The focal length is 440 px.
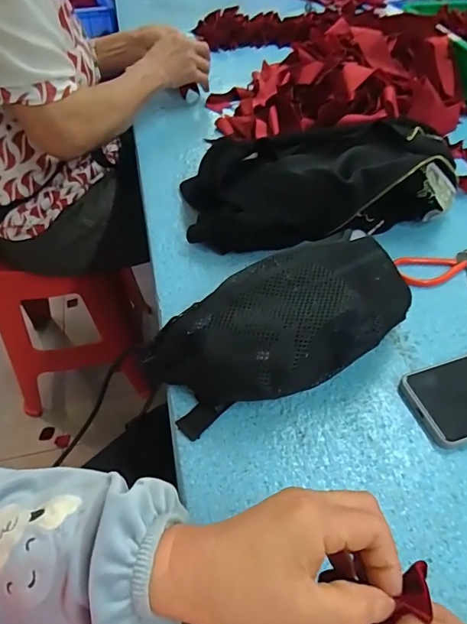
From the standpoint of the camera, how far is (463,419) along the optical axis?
15.23 inches

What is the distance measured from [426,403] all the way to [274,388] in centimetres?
14.6

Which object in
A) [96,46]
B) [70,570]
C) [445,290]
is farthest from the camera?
[96,46]

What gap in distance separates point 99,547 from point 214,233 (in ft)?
1.280

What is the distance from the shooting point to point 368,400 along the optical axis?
16.36 inches

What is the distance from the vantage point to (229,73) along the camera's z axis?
0.997m

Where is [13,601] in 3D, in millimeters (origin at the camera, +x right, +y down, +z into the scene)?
(-120, 158, 237)

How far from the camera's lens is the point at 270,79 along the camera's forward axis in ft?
2.532

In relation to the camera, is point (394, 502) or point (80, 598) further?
point (394, 502)

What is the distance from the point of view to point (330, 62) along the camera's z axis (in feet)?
2.268

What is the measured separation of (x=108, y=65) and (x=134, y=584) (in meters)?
0.932

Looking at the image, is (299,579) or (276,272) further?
(276,272)

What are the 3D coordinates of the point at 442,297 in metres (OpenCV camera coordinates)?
(0.238, -0.017, 0.504)

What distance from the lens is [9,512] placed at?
0.261 meters

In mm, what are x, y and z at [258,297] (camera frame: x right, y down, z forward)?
(22, -12, 391)

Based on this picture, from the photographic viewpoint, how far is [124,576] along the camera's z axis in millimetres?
221

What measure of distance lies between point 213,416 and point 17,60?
49.9 centimetres

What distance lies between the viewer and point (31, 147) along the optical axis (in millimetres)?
720

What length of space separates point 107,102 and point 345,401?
20.93 inches

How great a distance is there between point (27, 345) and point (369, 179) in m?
0.841

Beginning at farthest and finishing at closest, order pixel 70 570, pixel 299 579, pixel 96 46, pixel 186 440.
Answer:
1. pixel 96 46
2. pixel 186 440
3. pixel 70 570
4. pixel 299 579

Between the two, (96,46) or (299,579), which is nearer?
(299,579)

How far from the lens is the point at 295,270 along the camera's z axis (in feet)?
1.318
